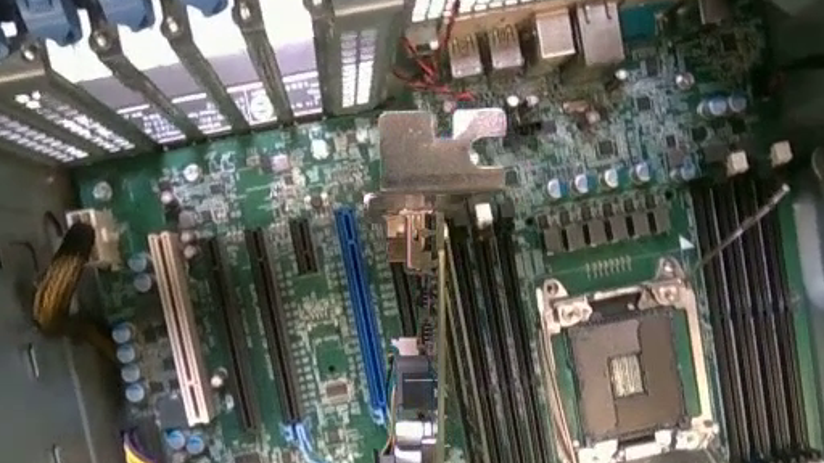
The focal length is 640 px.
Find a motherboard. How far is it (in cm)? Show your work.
Location: (626, 368)
Endpoints: (124, 397), (801, 304)
Size in pixels = sqrt((801 - 124)**2 + (397 - 304)**2) = 683 px
Actual size ~ 31.6 cm
Distance = focal length * actual size / size in pixels = 640 * 31.6 / 683 = 29.6 cm
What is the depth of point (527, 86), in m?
0.285
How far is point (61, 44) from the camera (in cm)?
16.9
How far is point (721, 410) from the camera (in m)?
0.299
